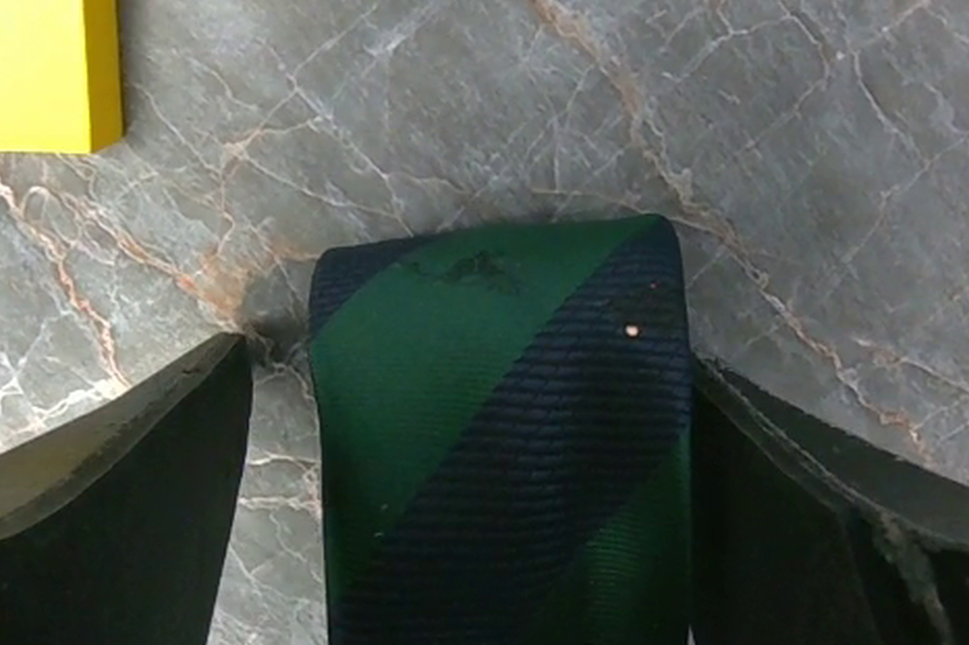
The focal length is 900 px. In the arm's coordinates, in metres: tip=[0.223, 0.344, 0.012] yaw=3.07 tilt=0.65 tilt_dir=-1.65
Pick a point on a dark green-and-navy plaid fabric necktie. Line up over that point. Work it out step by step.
Dark green-and-navy plaid fabric necktie: at (501, 332)
Where the gripper would land: (446, 348)
Gap right in the image ≈ 0.008 m
Gap up in the image ≈ 0.015 m
Image right, in the arm's axes = (cos(yaw), sin(yaw)) = (cos(3.07), sin(3.07)) = (-0.997, 0.072)
Image up, in the arm's axes = (-sin(yaw), cos(yaw)) = (-0.072, -0.997)
Move = gap right × image right + gap up × image up = 0.008 × (-0.997, 0.072) + 0.015 × (-0.072, -0.997) = (-0.009, -0.014) m
Target = tip + move = (0.223, 0.344) + (-0.009, -0.014) = (0.214, 0.330) m
Length of the move = √((-0.009)² + (-0.014)²) = 0.017 m
Lined up already (within 0.02 m)? 0.017 < 0.02, so yes
